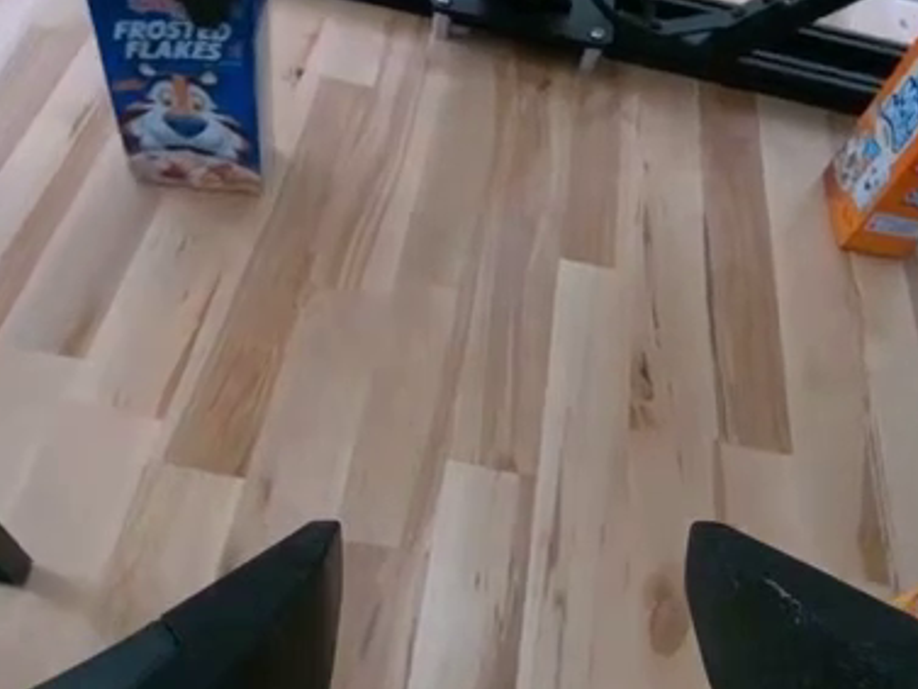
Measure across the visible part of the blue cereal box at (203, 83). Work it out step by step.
Real span ≈ 7.8 cm
Edge pixels: (111, 86), (267, 82)
Span in the image = √((267 − 111)² + (86 − 82)²) = 156 px
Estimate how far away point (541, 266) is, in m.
0.451
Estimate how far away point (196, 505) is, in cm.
34.6
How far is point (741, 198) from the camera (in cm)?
50.8
